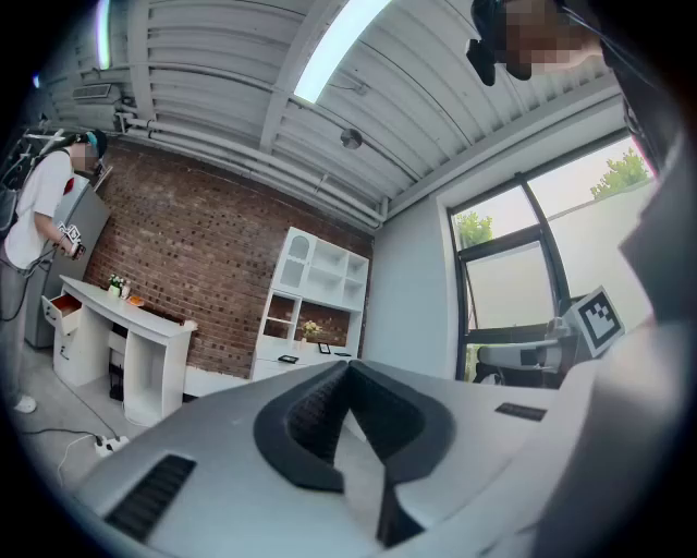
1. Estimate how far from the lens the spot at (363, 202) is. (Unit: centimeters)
about 232.5cm
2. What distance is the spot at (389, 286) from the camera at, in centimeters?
about 199.8cm
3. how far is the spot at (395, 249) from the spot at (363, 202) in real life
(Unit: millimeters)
about 882mm
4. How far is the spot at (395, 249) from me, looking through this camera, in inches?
about 82.7in
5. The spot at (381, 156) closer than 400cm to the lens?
yes
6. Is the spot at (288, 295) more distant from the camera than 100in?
no
